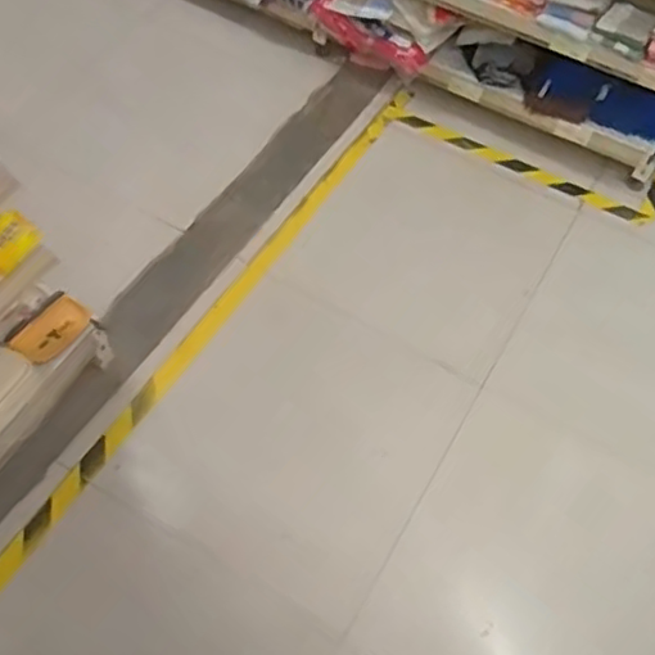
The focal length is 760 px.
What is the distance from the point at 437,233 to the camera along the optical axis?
1786 millimetres

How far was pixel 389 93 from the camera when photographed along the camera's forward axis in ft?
6.516

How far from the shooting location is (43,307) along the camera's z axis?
4.566 ft

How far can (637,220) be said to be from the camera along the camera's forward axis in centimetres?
180.2

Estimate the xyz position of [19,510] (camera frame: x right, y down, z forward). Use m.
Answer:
(-0.555, 0.329, 1.375)

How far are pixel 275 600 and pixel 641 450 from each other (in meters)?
0.785

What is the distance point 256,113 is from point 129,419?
110.3 centimetres

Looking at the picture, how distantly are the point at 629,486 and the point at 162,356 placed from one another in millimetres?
975

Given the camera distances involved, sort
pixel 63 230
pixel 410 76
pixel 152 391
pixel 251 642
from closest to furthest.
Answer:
pixel 251 642, pixel 152 391, pixel 410 76, pixel 63 230

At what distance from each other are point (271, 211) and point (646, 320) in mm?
887

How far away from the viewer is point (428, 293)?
170.1 centimetres

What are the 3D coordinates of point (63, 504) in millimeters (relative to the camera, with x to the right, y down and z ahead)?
(-482, 322, 1391)

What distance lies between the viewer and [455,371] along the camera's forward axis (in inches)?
62.89

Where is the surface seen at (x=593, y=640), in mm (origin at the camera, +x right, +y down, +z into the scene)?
(469, 550, 1328)

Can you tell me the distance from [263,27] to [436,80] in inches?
21.23

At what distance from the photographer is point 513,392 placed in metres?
1.571

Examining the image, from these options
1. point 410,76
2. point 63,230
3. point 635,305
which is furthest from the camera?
point 63,230

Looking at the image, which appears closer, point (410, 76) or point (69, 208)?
point (410, 76)

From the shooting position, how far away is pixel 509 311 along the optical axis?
1.672m

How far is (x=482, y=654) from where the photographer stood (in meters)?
1.303

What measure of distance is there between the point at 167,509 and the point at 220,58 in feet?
4.407

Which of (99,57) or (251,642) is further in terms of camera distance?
(99,57)

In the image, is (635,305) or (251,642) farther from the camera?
(635,305)
